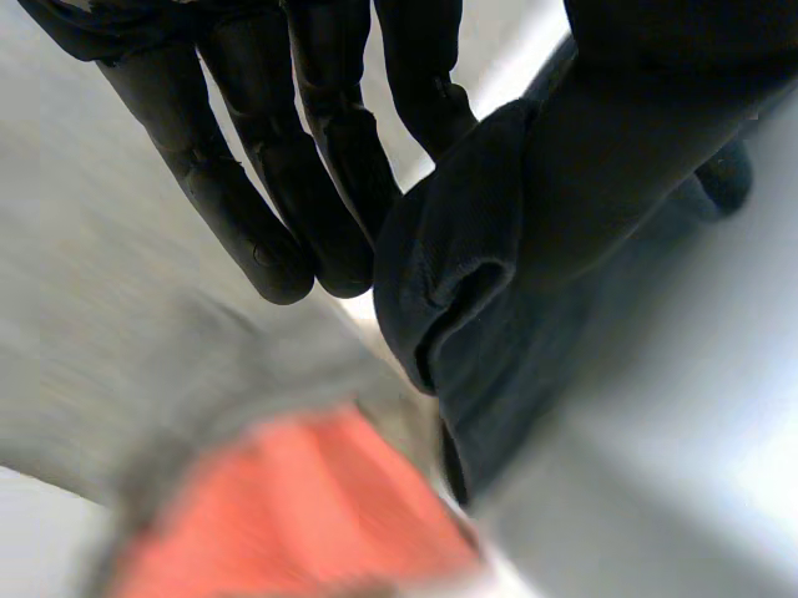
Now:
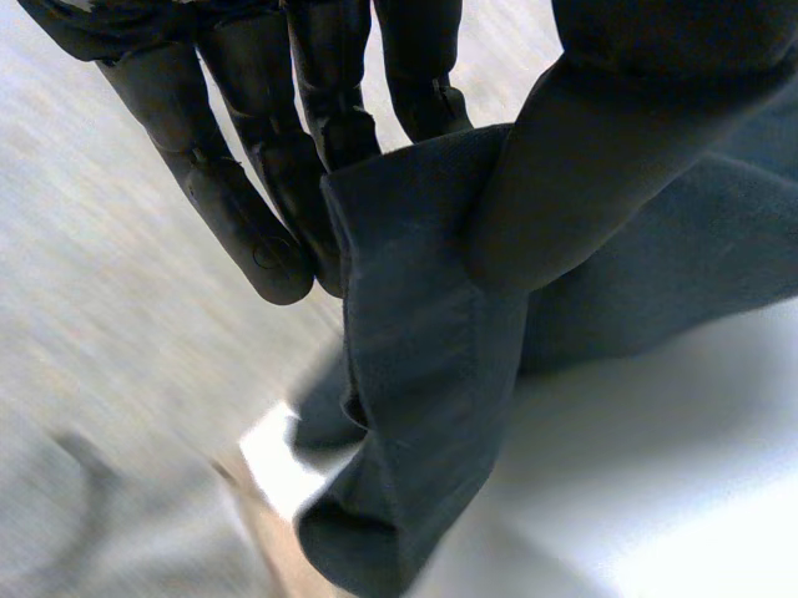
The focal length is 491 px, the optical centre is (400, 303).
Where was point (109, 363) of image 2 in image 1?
[199, 249]
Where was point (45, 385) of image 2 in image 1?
[156, 275]
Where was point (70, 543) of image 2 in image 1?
[243, 360]
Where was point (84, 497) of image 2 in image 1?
[238, 333]
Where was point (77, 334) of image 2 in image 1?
[169, 229]
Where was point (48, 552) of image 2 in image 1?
[231, 366]
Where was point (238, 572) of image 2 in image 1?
[367, 358]
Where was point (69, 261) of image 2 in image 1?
[144, 166]
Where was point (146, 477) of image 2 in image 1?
[273, 318]
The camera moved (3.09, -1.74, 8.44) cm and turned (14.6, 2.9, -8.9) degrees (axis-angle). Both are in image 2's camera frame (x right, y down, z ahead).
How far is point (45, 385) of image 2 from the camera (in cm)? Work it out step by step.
Same point in image 1: (156, 275)
Lens distortion: small
Without the rotation = (156, 275) rotated by (-14.6, -2.9, 8.9) degrees = (120, 361)
Shift in x = 120 - 45 = 75 px
Pixels from centre = 120 - 400 = -280 px
Depth = (focal length * move right - pixels from centre * move ahead) / shift = (491 * 3.09 - (-280) * 8.44) / 75 = (1517.19 - (-2363.2)) / 75 = 3880.39 / 75 = 51.7 cm
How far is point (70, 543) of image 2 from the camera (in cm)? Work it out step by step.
Same point in image 1: (243, 360)
Lens distortion: small
Without the rotation = (243, 360) rotated by (-14.6, -2.9, 8.9) degrees = (187, 466)
Shift in x = 187 - 70 = 117 px
Pixels from centre = 187 - 400 = -213 px
Depth = (focal length * move right - pixels from centre * move ahead) / shift = (491 * 3.09 - (-213) * 8.44) / 117 = (1517.19 - (-1797.72)) / 117 = 3314.91 / 117 = 28.3 cm
